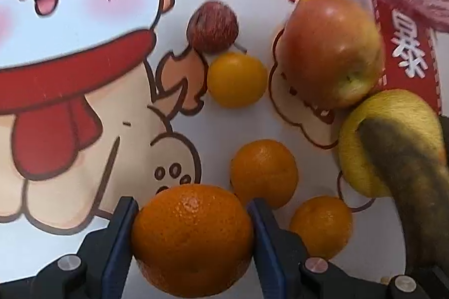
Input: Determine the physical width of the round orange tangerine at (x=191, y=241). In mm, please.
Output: 42 mm.
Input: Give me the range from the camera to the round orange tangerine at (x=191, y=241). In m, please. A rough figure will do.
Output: 0.09 m.
